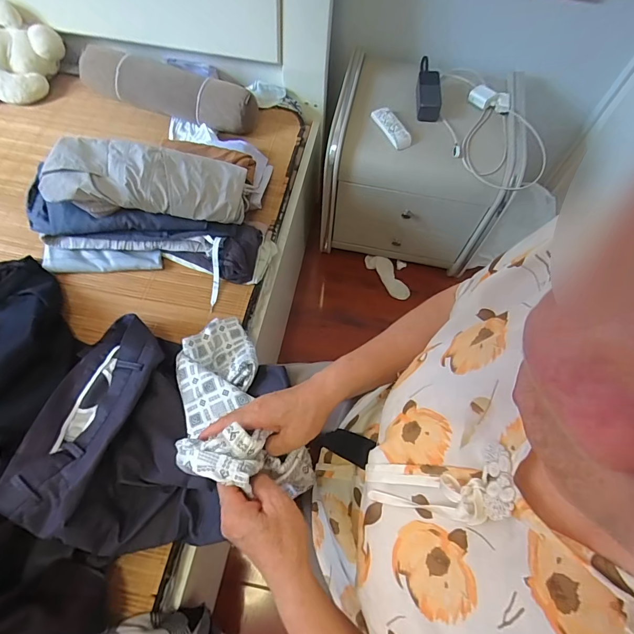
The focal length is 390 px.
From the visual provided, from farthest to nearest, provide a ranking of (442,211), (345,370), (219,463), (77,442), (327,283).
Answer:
1. (327,283)
2. (442,211)
3. (77,442)
4. (345,370)
5. (219,463)

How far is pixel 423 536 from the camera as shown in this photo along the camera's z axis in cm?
29.7

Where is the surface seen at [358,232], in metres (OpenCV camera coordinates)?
(0.126, -0.256, 1.164)

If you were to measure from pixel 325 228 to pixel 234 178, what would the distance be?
1.519 ft

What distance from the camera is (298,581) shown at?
33.1cm

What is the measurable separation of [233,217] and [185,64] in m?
0.602

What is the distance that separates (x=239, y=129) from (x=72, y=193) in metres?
0.500

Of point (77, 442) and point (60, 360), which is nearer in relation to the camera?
point (77, 442)

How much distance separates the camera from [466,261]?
124.2cm

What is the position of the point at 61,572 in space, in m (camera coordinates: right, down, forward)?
(-0.363, 0.363, 0.548)

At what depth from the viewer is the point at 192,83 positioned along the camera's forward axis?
3.093 feet

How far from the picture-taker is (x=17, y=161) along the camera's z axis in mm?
968

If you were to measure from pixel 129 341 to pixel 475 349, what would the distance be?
57.3cm

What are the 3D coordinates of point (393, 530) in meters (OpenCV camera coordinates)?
(0.063, 0.176, 0.317)

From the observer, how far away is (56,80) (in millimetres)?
1158

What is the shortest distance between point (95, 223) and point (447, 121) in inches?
34.95

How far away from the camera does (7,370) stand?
612 millimetres

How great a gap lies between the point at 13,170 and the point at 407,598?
47.35 inches

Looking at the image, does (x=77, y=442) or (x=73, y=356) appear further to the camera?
(x=73, y=356)

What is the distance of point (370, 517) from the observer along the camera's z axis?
34.0 centimetres

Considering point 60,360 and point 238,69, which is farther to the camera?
point 238,69

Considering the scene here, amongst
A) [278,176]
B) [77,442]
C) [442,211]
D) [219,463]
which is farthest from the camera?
[442,211]

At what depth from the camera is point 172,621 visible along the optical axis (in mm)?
594
